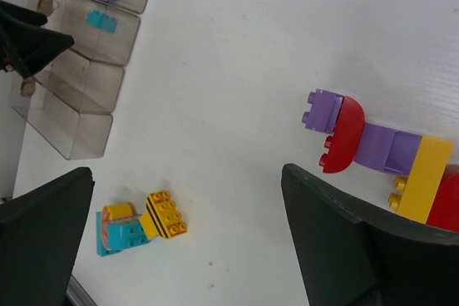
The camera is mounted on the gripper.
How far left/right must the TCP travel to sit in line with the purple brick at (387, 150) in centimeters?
13.9 cm to the right
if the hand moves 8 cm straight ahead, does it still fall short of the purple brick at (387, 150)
No
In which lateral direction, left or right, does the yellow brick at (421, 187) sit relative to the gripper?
Right
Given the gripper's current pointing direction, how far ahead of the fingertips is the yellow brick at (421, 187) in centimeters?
3.5 cm
